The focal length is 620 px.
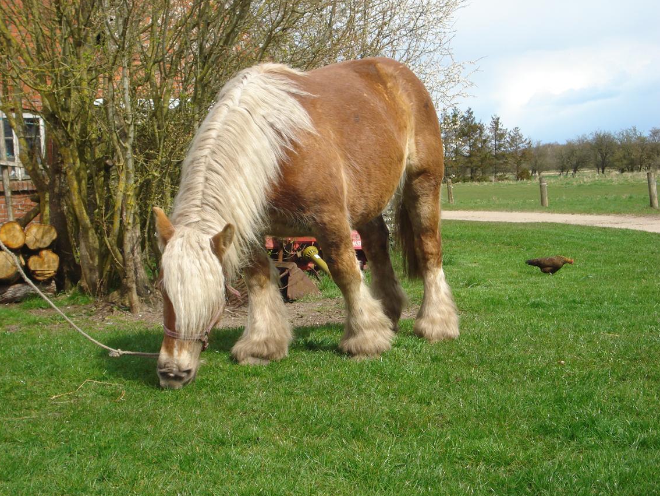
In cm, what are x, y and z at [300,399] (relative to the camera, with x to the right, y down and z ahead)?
(-19, 97, 398)

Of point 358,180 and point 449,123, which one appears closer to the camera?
point 358,180

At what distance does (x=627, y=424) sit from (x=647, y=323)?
2.70 meters

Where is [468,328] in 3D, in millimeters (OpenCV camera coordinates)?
(1335, 772, 5951)

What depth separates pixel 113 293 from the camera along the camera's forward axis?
7.55 m

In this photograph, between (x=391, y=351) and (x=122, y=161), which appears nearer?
(x=391, y=351)

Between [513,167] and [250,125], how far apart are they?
199ft

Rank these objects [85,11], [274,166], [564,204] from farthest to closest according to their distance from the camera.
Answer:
[564,204] → [85,11] → [274,166]

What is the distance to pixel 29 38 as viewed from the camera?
23.8 feet

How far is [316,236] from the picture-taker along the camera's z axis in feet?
15.3

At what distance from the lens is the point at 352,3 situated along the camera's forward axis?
9486mm

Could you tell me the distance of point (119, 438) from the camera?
135 inches

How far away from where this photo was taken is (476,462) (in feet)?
10.2

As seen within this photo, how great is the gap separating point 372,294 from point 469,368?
62.4 inches

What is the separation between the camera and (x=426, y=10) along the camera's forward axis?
481 inches

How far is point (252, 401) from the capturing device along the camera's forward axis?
3971 millimetres

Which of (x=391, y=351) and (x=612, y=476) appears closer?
(x=612, y=476)

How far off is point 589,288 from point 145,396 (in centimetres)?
617

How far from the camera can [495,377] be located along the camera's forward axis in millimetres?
4330

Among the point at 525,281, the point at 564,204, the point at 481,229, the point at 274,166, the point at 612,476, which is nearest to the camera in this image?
the point at 612,476

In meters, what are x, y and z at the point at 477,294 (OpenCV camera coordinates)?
(1.91, 0.60, 8.03)

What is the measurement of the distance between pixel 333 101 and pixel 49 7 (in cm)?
388

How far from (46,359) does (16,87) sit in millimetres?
3585
